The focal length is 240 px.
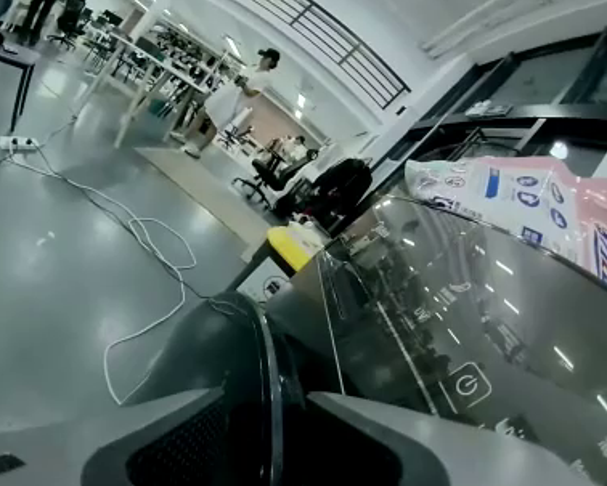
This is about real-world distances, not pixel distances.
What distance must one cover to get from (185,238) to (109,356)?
97.1cm

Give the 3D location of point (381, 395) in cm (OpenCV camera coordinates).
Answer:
(4.3, 7.8, 11.1)

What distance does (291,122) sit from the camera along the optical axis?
5650 millimetres

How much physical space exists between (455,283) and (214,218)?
2.079 m

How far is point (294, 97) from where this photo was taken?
5405 millimetres

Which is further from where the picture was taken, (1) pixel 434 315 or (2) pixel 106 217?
(2) pixel 106 217

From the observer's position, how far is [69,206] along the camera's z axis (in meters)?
0.849

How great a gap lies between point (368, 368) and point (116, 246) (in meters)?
1.215

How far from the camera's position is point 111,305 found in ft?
2.339

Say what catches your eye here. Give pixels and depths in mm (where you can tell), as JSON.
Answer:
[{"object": "door", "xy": [185, 352]}, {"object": "pink bag", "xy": [546, 209]}, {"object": "washing machine", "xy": [482, 339], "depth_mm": 95}]

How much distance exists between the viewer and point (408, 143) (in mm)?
4016

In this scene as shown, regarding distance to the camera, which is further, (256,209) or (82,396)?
(256,209)

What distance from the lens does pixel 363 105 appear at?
481.1cm

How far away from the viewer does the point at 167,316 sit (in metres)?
0.892

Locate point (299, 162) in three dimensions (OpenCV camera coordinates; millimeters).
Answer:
(-43, -1169, 3496)

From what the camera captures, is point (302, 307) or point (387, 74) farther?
point (387, 74)

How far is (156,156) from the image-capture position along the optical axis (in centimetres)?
205.8

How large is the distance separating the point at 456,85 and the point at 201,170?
4561 mm
